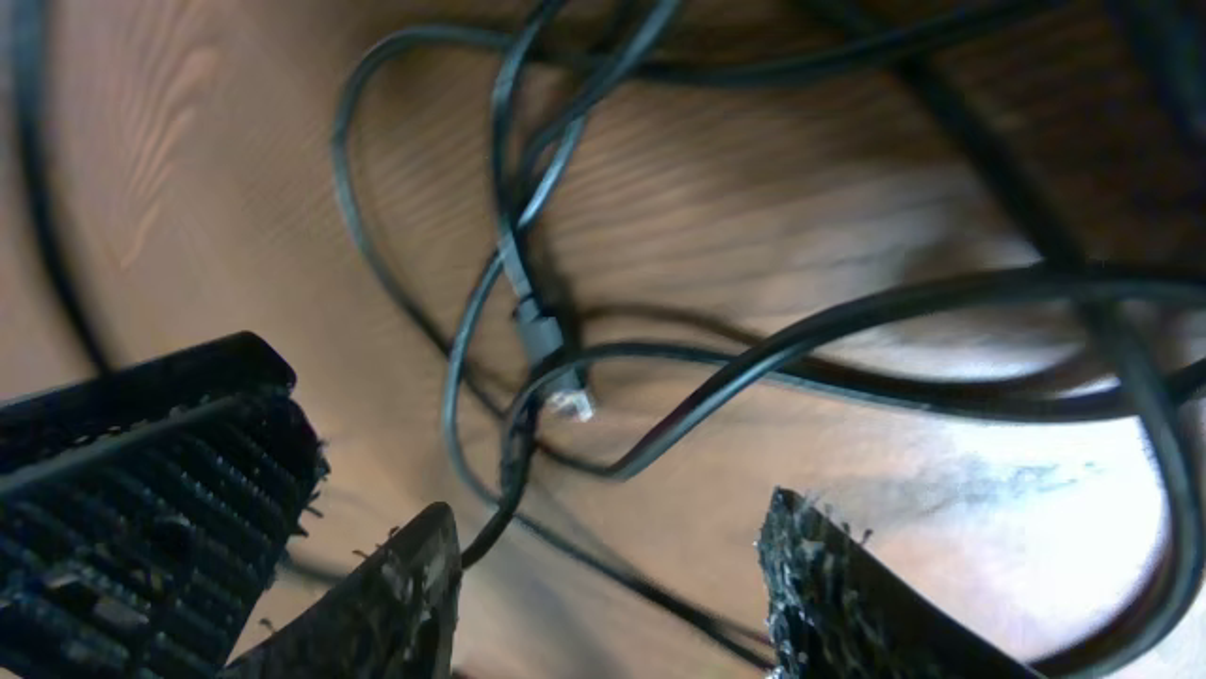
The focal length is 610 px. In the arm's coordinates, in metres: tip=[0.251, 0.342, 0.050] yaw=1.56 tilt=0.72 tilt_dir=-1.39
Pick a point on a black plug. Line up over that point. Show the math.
Black plug: pixel (541, 325)
Spot straight below the gripper: (781, 384)
Offset right in the picture ≈ -0.066 m
Offset up in the picture ≈ -0.007 m (as if seen from straight overhead; perspective puts the point's pixel above the landing spot)
Picture right, in the arm's axes = (cos(yaw), sin(yaw)) = (cos(1.56), sin(1.56)) = (0.011, 1.000)
Picture up, in the arm's axes = (-sin(yaw), cos(yaw)) = (-1.000, 0.011)
Move = offset right * picture right + offset up * picture up = -0.066 * (0.011, 1.000) + (-0.007) * (-1.000, 0.011) = (0.006, -0.066) m
New position = tip + move = (0.251, 0.342) + (0.006, -0.066) = (0.257, 0.276) m
Distance to move = sqrt(0.006^2 + (-0.066)^2) = 0.066 m
Lined up before the move (within 0.02 m)? 0.066 >= 0.02, so no
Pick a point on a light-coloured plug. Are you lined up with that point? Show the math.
Light-coloured plug: pixel (571, 397)
Spot straight below the gripper: (781, 384)
Offset right in the picture ≈ -0.062 m
Offset up in the picture ≈ -0.032 m
Picture right, in the arm's axes = (cos(yaw), sin(yaw)) = (cos(1.56), sin(1.56)) = (0.011, 1.000)
Picture up, in the arm's axes = (-sin(yaw), cos(yaw)) = (-1.000, 0.011)
Move = offset right * picture right + offset up * picture up = -0.062 * (0.011, 1.000) + (-0.032) * (-1.000, 0.011) = (0.031, -0.062) m
New position = tip + move = (0.251, 0.342) + (0.031, -0.062) = (0.282, 0.280) m
Distance to move = sqrt(0.031^2 + (-0.062)^2) = 0.069 m
Lined up (within 0.02 m)? 0.069 >= 0.02, so no
